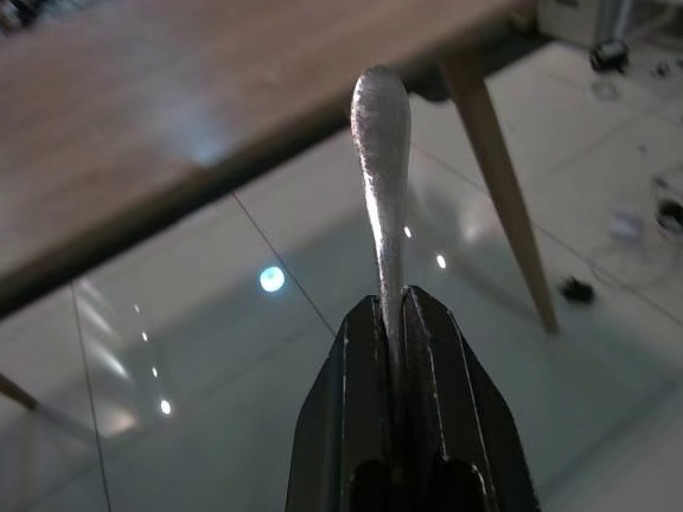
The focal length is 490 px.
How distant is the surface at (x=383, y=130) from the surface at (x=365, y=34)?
303 mm
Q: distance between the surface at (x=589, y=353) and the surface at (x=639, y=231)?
303 mm
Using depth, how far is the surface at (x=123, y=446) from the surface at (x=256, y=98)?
766 mm
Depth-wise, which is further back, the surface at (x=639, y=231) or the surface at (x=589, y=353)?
The surface at (x=639, y=231)
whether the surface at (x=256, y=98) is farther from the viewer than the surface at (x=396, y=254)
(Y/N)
Y
